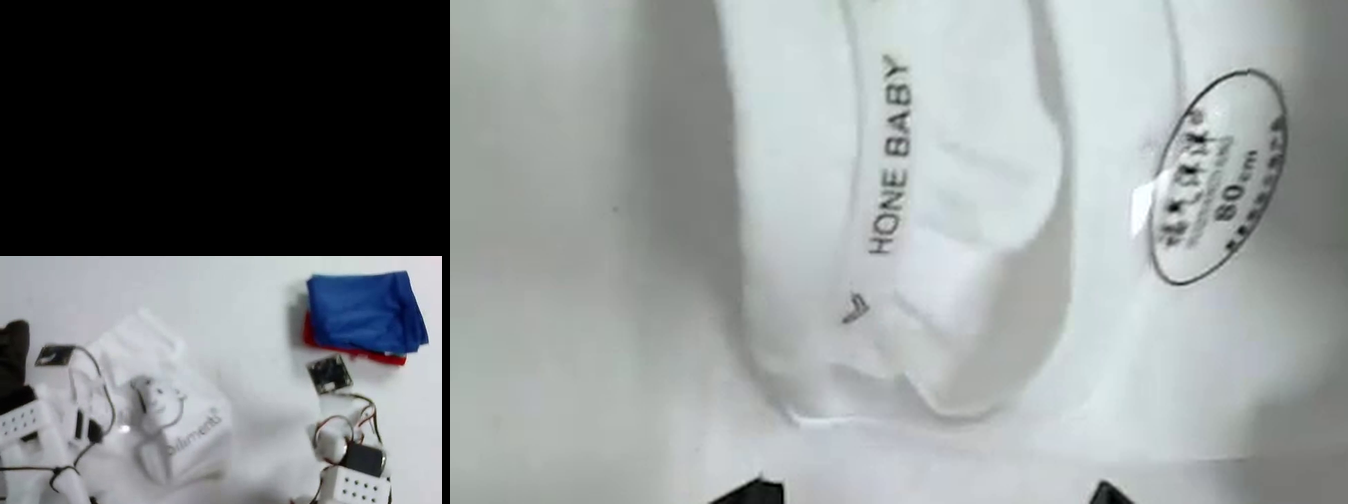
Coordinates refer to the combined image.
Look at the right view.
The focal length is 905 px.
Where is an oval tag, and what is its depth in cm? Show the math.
Position in the image: (1216, 173)
Opposite edges: (1163, 156), (1268, 200)
Size in the image = √((1268 − 1163)² + (200 − 156)²) = 114 px
Actual size ≈ 2.0 cm
Distance from the camera = focal length × actual size / size in the image = 905 × 2.0 / 114 = 15.9 cm
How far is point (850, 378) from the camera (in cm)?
16.4
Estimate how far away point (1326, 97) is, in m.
0.148
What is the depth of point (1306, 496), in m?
0.172
